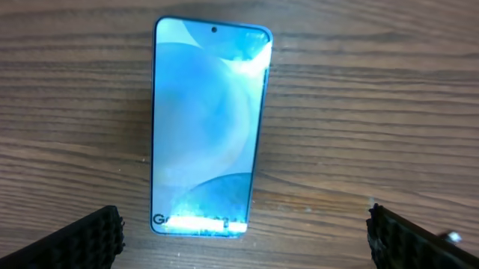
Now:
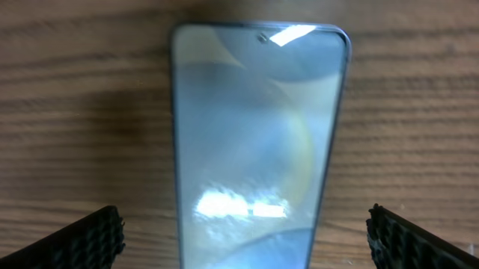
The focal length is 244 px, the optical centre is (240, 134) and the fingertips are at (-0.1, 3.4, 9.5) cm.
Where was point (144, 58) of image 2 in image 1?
[135, 39]
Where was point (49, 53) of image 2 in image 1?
[69, 31]
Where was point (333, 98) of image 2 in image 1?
[262, 73]
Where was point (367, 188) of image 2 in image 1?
[293, 147]
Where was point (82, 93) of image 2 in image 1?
[89, 60]
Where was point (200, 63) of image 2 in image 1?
[173, 43]
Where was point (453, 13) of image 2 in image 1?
[341, 25]
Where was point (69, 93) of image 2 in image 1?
[80, 59]
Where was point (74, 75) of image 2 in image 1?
[84, 47]
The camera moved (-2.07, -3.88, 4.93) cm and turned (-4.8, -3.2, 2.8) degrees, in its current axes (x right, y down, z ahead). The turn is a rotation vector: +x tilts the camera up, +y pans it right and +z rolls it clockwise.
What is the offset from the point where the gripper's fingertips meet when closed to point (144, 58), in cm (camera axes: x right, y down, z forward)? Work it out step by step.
Same point in image 1: (135, 39)
Lens distortion: small
With the camera's turn undone = (135, 39) rotated by (4.8, 3.2, -2.8) degrees = (142, 22)
Disparity in y = 22 − 58 = -36 px
Pixels from centre = 22 − 134 = -112 px
Depth = (focal length × move down − pixels from centre × move ahead) / disparity = (244 × (-3.88) − (-112) × 4.93) / (-36) = (-946.72 − (-552.16)) / (-36) = -394.56 / (-36) = 11.0 cm
Right of the camera = (x − centre x) × depth / focal length = (144 − 240) × 11.0 / 244 = -4.3 cm
Down from the camera = (y − centre y) × depth / focal length = (58 − 134) × 11.0 / 244 = -3.4 cm
From the fingertips = (right, down, depth) − fingertips = (-4.3, -3.4, 11.0) − (-0.1, 3.4, 9.5) = (-4.2, -6.8, 1.5) cm
Between the fingers? no
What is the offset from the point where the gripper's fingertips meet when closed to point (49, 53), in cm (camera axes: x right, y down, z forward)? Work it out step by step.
Same point in image 1: (69, 31)
Lens distortion: small
With the camera's turn undone = (69, 31) rotated by (4.8, 3.2, -2.8) degrees = (77, 19)
Disparity in y = 19 − 53 = -34 px
Pixels from centre = 19 − 134 = -115 px
Depth = (focal length × move down − pixels from centre × move ahead) / disparity = (244 × (-3.88) − (-115) × 4.93) / (-34) = (-946.72 − (-566.95)) / (-34) = -379.77 / (-34) = 11.2 cm
Right of the camera ≈ -8.9 cm
Down from the camera ≈ -3.8 cm
From the fingertips = (right, down, depth) − fingertips = (-8.9, -3.8, 11.2) − (-0.1, 3.4, 9.5) = (-8.8, -7.2, 1.7) cm
Between the fingers? no
